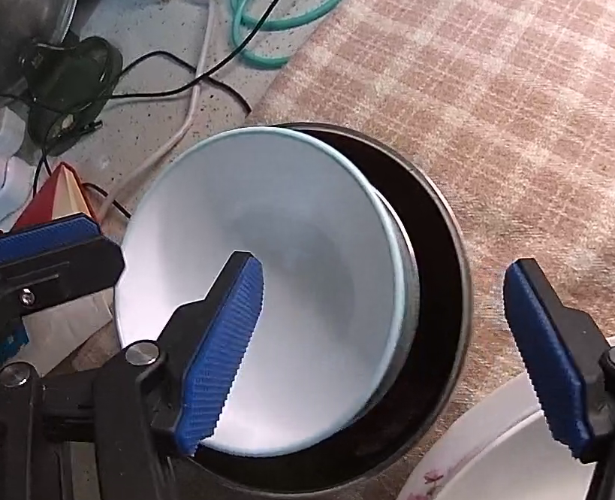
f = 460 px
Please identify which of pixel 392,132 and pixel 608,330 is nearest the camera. Pixel 608,330.
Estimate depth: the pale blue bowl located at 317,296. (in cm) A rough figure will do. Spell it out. Sixteen centimetres.
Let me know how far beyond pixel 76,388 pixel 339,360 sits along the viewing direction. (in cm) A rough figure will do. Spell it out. Six centimetres.
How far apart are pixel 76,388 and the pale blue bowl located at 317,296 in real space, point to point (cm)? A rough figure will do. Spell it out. Nine centimetres.
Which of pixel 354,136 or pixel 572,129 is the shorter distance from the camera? Pixel 354,136.
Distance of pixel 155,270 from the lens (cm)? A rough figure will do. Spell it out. Seventeen centimetres.
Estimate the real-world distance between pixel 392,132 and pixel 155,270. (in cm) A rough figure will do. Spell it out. Fourteen centimetres.
